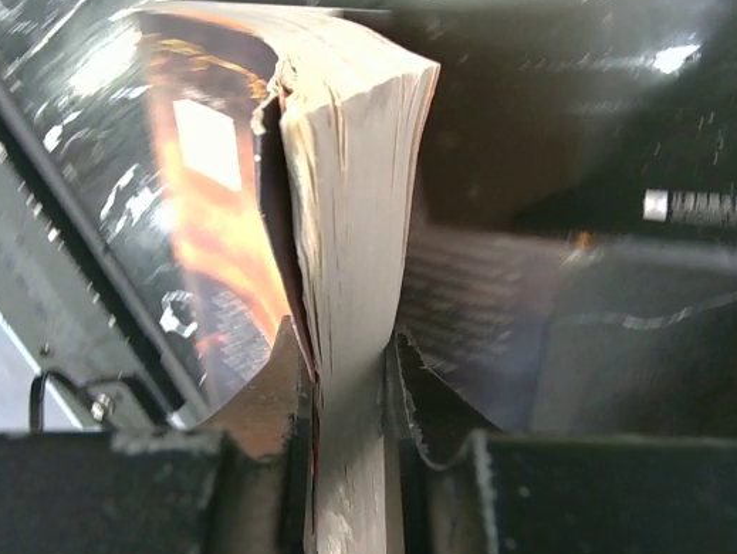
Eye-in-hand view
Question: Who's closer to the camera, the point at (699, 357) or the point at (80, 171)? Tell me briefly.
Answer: It looks like the point at (699, 357) is nearer.

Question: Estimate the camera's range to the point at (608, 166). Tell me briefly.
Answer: I'd say 5.9 in.

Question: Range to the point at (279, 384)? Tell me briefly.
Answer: I'd estimate 3.9 in.

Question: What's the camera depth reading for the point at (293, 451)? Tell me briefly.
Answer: I'd say 2.8 in.

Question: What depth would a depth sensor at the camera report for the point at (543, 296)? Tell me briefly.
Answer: Maybe 7.1 in.

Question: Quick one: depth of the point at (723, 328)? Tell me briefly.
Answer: Estimated at 6.2 in.

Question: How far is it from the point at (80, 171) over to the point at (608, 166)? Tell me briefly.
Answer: Looks like 9.2 in.

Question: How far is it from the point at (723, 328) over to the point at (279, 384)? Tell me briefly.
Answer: About 5.1 in apart.

